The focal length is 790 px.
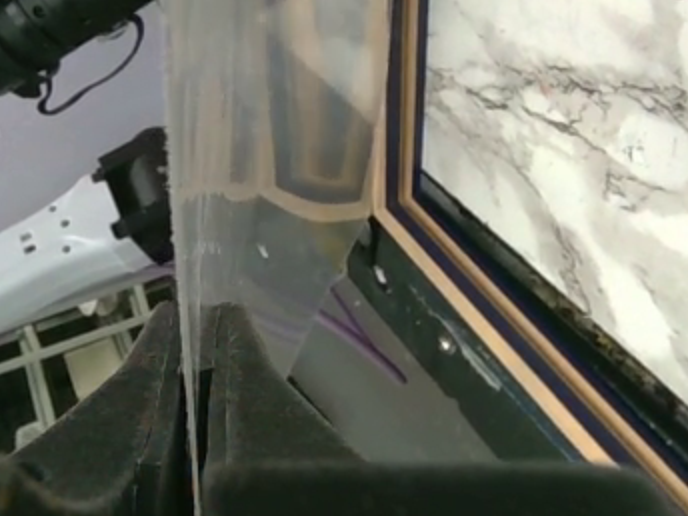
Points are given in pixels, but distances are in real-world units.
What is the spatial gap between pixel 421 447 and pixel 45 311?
0.943 ft

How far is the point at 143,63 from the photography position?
787 mm

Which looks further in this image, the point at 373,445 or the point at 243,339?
the point at 373,445

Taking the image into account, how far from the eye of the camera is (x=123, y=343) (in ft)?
9.712

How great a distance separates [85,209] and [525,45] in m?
0.318

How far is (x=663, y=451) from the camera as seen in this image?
1.088 ft

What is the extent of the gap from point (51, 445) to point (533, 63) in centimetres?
28.2

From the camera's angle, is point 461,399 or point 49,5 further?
point 461,399

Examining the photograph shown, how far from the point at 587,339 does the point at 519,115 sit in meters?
0.102

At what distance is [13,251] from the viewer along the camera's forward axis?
0.511 m

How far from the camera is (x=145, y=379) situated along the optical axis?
0.098 m

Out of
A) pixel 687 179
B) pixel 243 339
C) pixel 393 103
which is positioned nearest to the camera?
pixel 243 339

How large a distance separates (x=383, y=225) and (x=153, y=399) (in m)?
0.422

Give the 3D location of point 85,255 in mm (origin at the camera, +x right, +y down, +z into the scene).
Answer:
(-173, -2, 508)

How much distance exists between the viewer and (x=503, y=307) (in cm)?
39.7

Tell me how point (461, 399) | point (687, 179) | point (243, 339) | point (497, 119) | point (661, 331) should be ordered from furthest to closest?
point (461, 399)
point (497, 119)
point (661, 331)
point (687, 179)
point (243, 339)

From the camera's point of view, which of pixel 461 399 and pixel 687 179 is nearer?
pixel 687 179

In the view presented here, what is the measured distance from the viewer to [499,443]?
0.468m

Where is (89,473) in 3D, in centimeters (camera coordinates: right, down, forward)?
(-2.3, 1.9, 6.9)

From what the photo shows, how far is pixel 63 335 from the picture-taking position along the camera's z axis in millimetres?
2958

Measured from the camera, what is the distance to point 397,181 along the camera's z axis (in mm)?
449

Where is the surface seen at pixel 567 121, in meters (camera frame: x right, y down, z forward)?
(0.086, -0.054, 0.315)

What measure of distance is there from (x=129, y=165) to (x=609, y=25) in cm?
34.0
